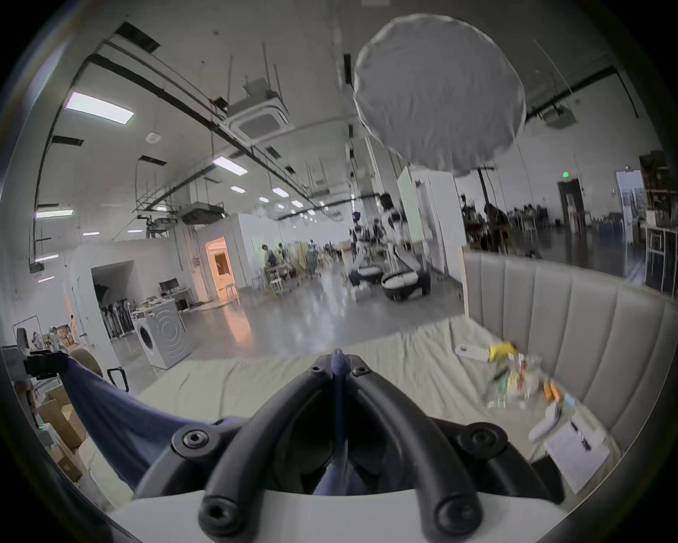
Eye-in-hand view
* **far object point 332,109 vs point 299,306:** Point 332,109.
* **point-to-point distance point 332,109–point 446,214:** 16 ft.
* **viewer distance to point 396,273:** 10 ft.
